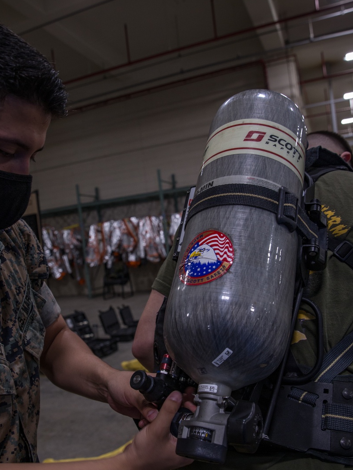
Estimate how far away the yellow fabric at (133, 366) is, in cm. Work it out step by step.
Edges: (121, 367), (146, 368)
Real size ≈ 21.4 cm
Apparent size = √((146 − 121)² + (368 − 367)²) = 25 px
Focal length ≈ 400 px
Distance = focal length × real size / apparent size = 400 × 21.4 / 25 = 342.4 cm
